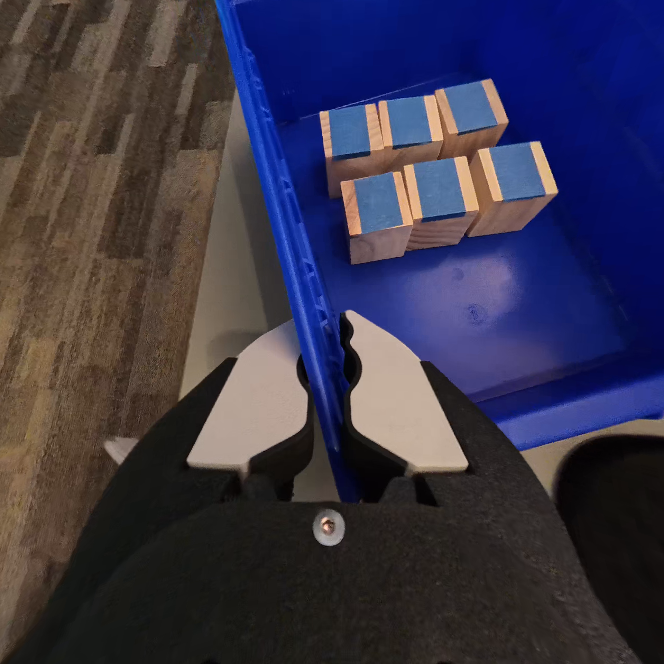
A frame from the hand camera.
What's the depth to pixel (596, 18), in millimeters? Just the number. 155
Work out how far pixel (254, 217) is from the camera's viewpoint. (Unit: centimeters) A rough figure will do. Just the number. 22
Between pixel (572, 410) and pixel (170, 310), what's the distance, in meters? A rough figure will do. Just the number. 1.13
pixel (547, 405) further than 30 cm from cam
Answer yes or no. No
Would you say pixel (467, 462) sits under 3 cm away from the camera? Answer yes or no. No
